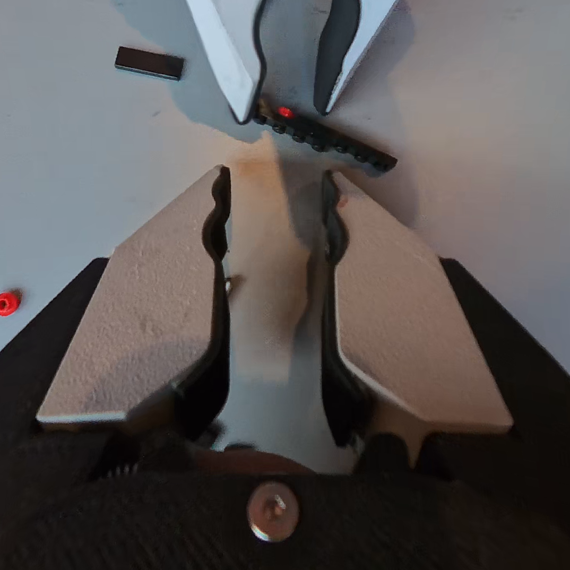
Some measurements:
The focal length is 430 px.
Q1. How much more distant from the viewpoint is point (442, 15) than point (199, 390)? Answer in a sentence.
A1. The offset in depth of point (442, 15) relative to point (199, 390) is 8.3 cm.

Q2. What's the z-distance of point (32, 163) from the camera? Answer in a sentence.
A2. From the viewpoint of this photo, point (32, 163) is 14.8 cm away.

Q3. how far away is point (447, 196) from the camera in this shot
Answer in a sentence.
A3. In camera coordinates, point (447, 196) has a depth of 16.1 cm.

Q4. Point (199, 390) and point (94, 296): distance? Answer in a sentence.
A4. A straight line from point (199, 390) to point (94, 296) would be 3.0 cm long.

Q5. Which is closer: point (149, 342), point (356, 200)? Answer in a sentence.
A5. Point (149, 342) and point (356, 200) differ in depth, and the closer of them is point (149, 342).

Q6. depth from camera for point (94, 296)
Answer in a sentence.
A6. Seen from the camera, point (94, 296) lies at a depth of 8.5 cm.

